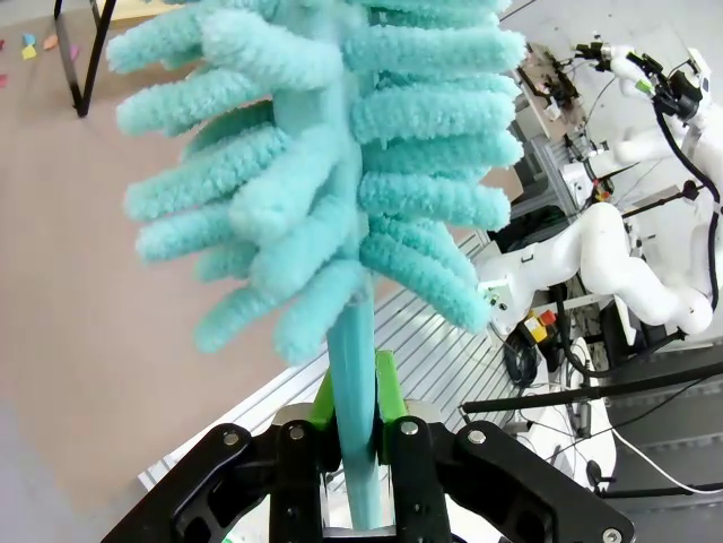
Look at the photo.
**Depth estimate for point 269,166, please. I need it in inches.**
2.9 inches.

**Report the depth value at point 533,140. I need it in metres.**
1.838 metres.

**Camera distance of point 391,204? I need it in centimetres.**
8.8 centimetres.

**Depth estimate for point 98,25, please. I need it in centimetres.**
26.9 centimetres.

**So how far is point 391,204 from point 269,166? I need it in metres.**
0.028 metres.

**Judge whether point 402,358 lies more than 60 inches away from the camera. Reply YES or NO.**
NO.

